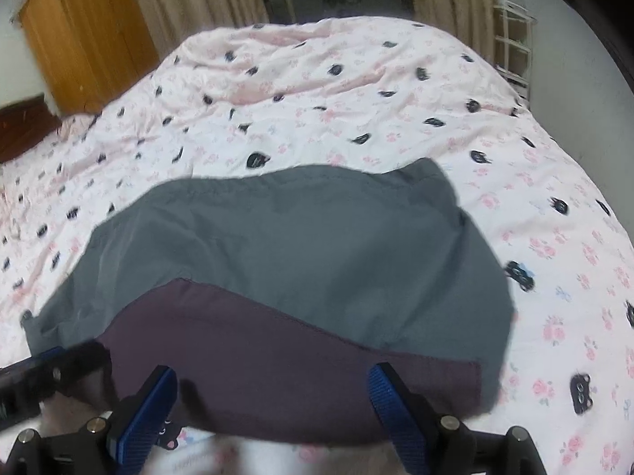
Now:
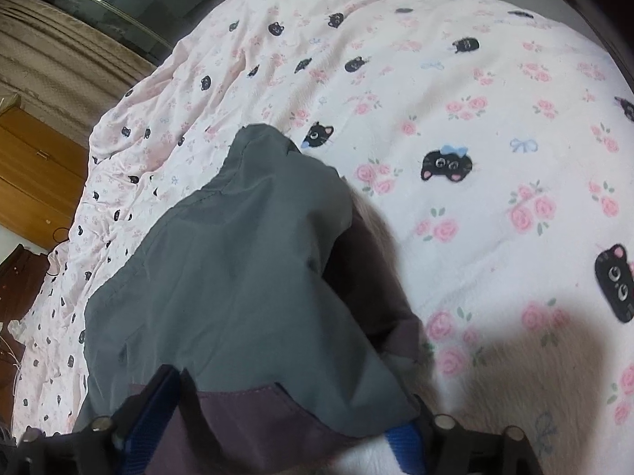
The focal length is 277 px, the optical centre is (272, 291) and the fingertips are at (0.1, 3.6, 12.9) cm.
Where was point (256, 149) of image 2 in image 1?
[433, 183]
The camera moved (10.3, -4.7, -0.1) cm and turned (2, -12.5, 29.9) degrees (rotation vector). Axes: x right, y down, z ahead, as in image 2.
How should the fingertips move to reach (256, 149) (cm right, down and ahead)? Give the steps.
Same point in image 1: (433, 183)
Lens distortion: too large to triangulate
Depth ≈ 14.0 cm
Right of the camera ≈ -0.9 cm
Down from the camera ≈ -8.0 cm
Offset = (right, down, depth) - fingertips = (-0.9, -8.0, 14.0) - (0.1, 3.6, 12.9) = (-1.0, -11.6, 1.1) cm
Would closing now pinch that exact spot? no
